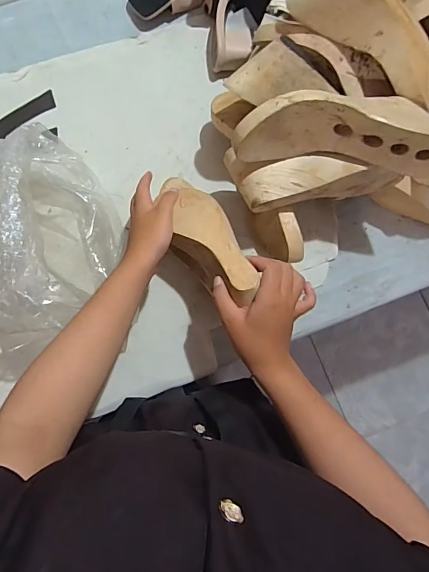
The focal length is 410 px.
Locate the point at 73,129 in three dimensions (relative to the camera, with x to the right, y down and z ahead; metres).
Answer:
(-0.225, -0.250, 0.602)

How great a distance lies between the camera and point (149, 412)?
47.0 cm

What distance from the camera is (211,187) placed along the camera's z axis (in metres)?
0.606

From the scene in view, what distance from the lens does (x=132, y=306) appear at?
42.7 centimetres

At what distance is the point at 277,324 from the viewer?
0.448 meters

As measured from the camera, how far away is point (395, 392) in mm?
1412

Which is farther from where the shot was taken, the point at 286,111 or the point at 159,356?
the point at 159,356

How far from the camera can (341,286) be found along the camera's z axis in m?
0.617

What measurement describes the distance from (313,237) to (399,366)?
3.123 ft

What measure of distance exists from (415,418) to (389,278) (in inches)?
37.91

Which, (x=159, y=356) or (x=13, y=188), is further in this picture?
(x=159, y=356)

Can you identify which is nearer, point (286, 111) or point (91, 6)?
point (286, 111)

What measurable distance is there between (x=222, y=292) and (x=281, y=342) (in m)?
0.082

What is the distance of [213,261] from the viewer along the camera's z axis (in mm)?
475

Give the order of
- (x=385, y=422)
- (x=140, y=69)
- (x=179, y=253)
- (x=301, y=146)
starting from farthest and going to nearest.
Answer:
(x=385, y=422), (x=140, y=69), (x=179, y=253), (x=301, y=146)

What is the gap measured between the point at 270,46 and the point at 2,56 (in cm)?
44.3

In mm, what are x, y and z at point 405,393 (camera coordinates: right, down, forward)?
(594, 330, 1413)

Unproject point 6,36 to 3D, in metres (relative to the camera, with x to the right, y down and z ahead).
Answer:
(-0.345, -0.414, 0.601)

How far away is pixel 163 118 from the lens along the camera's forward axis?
24.20 inches

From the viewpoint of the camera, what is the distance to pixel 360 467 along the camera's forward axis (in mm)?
392

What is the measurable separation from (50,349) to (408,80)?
0.492 metres

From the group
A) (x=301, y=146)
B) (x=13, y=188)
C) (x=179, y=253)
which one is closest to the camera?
(x=13, y=188)

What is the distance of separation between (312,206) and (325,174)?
12.4cm
